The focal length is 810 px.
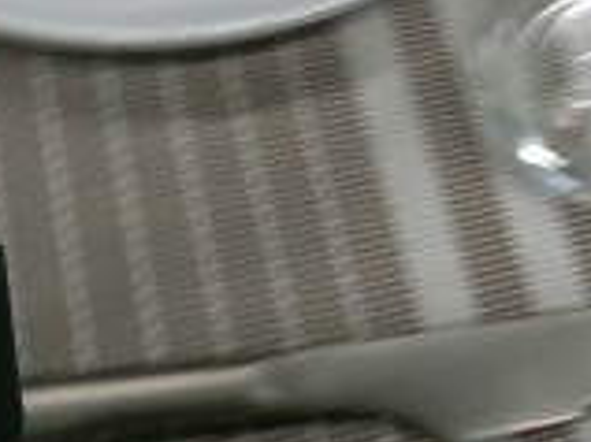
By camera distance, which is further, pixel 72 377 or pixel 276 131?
pixel 276 131

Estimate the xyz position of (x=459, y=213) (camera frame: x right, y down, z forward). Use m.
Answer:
(0.034, -0.001, 0.165)

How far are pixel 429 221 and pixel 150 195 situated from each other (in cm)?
5.6

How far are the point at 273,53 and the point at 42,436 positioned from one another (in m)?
0.090

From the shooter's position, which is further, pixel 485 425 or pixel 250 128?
pixel 250 128

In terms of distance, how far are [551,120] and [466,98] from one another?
0.062ft

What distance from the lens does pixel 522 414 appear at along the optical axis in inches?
5.84

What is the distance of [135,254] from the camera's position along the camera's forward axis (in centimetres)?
15.9

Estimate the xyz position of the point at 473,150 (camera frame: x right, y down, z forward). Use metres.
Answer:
(0.038, -0.015, 0.170)

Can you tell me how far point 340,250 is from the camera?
0.529 feet

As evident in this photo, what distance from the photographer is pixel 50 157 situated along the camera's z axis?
165 mm

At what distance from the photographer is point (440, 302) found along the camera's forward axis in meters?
0.158

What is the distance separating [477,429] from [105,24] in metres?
0.103

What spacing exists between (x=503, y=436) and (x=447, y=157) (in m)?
0.058

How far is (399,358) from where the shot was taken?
150 millimetres

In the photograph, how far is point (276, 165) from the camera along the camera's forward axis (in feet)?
0.547

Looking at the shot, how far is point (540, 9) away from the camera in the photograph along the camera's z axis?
18.1cm

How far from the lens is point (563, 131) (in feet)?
0.565

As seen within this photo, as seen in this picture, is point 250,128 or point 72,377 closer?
point 72,377

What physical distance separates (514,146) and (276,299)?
0.060 meters

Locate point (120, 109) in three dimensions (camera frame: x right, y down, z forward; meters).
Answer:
(-0.036, -0.023, 0.170)
